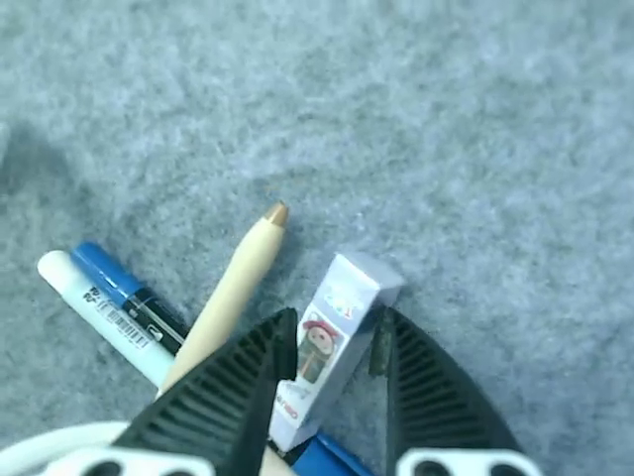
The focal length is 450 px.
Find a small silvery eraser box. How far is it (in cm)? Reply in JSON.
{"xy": [338, 328], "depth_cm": 12.4}
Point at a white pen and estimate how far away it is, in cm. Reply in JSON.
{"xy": [89, 298], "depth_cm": 14.8}
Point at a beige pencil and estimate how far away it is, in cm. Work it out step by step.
Location: (234, 292)
Opposite edges: (213, 292), (244, 309)
Size in the image = √((244 − 213)² + (309 − 292)²) = 35 px
Physical size ≈ 1.0 cm
Distance from the camera = focal length × physical size ÷ size in the image = 450 × 1.0 ÷ 35 = 12.9 cm
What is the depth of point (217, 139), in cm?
13.5
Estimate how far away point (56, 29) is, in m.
0.141
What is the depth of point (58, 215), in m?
0.156
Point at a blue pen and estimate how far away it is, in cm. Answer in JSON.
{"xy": [124, 288], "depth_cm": 14.6}
